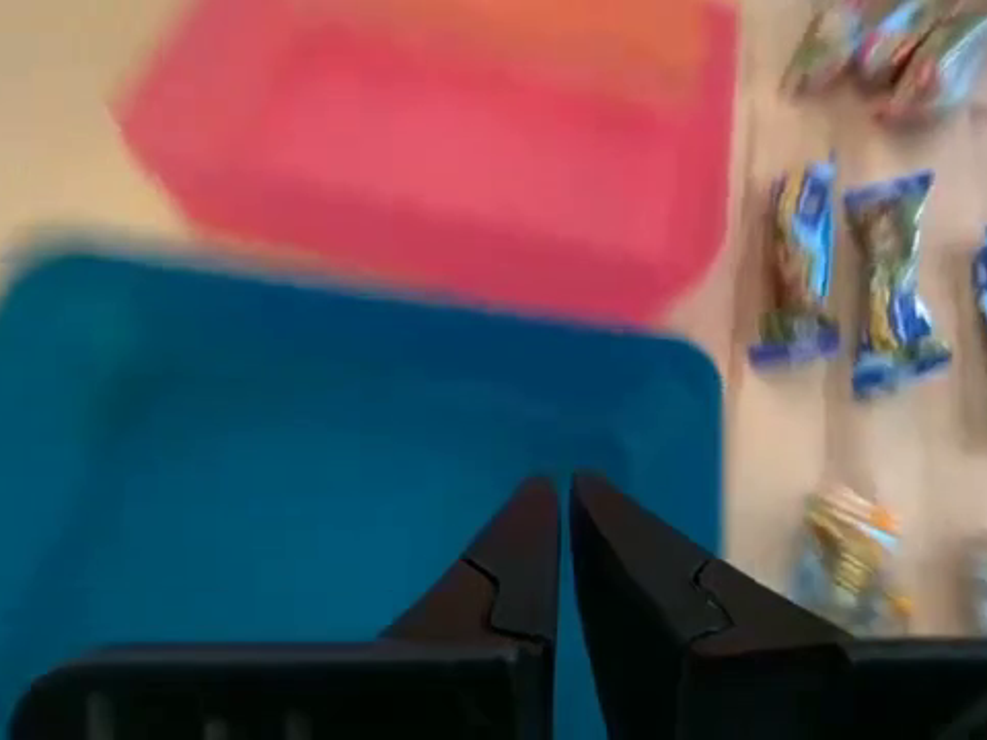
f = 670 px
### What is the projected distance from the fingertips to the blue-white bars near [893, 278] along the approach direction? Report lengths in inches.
Roughly 9.2 inches ahead of the tips.

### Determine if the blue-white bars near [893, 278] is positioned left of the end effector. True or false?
False.

